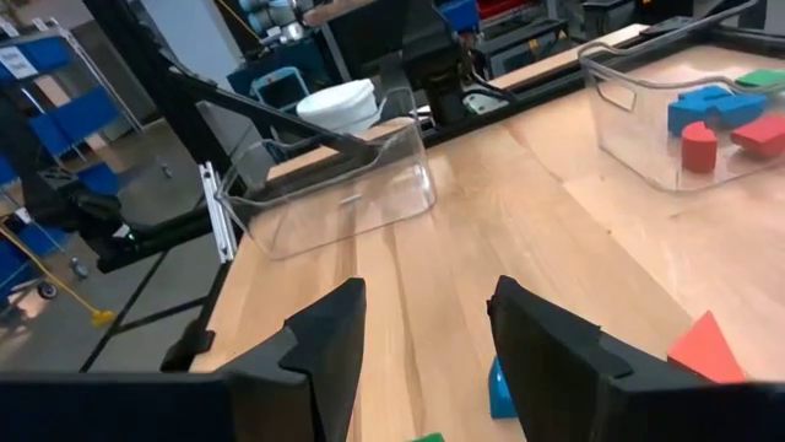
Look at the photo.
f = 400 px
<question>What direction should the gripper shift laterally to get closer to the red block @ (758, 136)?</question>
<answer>right</answer>
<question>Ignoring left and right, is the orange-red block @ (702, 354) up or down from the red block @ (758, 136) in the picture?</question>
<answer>down</answer>
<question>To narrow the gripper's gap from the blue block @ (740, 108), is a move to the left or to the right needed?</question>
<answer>right</answer>
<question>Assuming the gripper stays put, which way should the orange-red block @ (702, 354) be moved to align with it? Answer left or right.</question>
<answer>left</answer>
